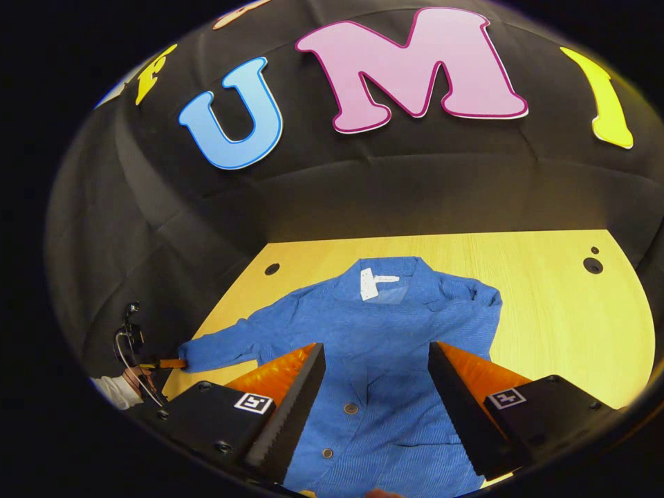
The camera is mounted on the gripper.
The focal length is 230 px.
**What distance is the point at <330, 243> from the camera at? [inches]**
Around 26.5 inches.

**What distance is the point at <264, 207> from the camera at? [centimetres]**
That's 63.4 centimetres.

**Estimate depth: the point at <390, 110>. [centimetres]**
It's about 30.5 centimetres away.

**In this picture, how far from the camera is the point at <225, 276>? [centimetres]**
Somewhere near 93.1 centimetres.

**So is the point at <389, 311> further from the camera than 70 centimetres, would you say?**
No

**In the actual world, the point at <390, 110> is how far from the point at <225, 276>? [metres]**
Straight line: 0.948 metres.

